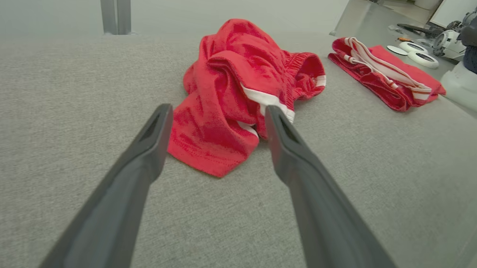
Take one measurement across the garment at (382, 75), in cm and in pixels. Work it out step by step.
Physical size ≈ 18.0 cm
Opposite edges: (332, 45), (428, 102)
Apparent size = sqrt((428 - 332)^2 + (102 - 45)^2) = 112 px
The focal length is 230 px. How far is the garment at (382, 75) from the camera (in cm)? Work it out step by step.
Depth = focal length * physical size / apparent size = 230 * 18.0 / 112 = 37.0 cm
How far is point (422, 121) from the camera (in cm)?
35.3
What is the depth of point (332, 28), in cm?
109.9
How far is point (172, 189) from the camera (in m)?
0.186
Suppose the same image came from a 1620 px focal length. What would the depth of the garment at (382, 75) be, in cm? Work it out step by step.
Depth = focal length * physical size / apparent size = 1620 * 18.0 / 112 = 260.4 cm
